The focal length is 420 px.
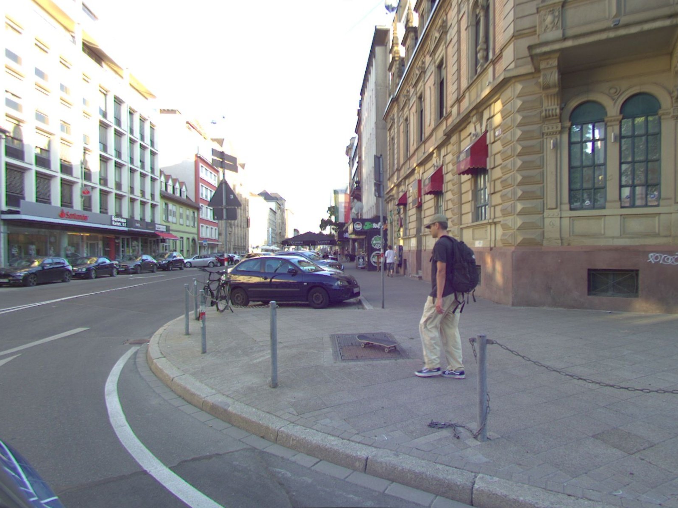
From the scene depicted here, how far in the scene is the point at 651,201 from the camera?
820 cm

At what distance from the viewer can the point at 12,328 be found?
9331 millimetres

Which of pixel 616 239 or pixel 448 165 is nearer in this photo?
pixel 616 239

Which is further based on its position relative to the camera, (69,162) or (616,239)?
(69,162)

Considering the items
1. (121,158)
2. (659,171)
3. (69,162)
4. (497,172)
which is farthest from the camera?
(121,158)

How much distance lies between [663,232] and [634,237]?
0.47 meters

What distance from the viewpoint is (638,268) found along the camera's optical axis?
812cm

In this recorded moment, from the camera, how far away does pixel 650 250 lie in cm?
800

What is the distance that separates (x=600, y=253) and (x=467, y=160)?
411 cm

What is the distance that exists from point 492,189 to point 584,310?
3686 mm

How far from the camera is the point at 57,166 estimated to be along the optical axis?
30593 millimetres

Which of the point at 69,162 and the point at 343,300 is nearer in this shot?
the point at 343,300

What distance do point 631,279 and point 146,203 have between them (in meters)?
46.2

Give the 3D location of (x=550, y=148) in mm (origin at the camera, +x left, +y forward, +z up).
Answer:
(-4533, 8931, 2196)

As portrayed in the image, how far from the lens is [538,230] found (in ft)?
29.8

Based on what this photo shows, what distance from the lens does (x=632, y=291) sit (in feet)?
27.1

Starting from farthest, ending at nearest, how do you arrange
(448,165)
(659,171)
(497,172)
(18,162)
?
(18,162) > (448,165) > (497,172) > (659,171)

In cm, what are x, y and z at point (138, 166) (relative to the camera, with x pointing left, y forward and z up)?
(2046, 4380, 874)

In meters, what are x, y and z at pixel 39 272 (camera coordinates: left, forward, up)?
(14.76, 21.24, -0.90)

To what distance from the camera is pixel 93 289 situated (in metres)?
19.5

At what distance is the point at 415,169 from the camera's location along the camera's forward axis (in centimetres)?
1933

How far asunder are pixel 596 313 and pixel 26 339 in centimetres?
1101

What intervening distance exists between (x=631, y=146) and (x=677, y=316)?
335cm
